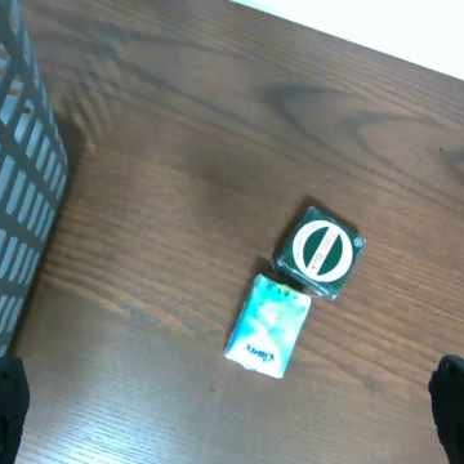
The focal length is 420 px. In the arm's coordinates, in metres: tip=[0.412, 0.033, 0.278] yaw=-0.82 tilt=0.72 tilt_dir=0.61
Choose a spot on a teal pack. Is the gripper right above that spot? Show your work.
Teal pack: at (276, 307)
Going straight down, the gripper lands at: (183, 352)
Error right in the image: about 0.076 m
Error up in the image: about 0.037 m
Image right, in the arm's axes = (cos(yaw), sin(yaw)) = (cos(-0.82), sin(-0.82)) = (0.682, -0.731)
Image up, in the arm's axes = (-sin(yaw), cos(yaw)) = (0.731, 0.682)
Move = error right * image right + error up * image up = 0.076 * (0.682, -0.731) + 0.037 * (0.731, 0.682) = (0.079, -0.030) m
Goal = tip + move = (0.412, 0.033) + (0.079, -0.030) = (0.491, 0.003) m
Distance to move = sqrt(0.079^2 + (-0.030)^2) = 0.085 m
Lined up (within 0.02 m)? 0.085 >= 0.02, so no
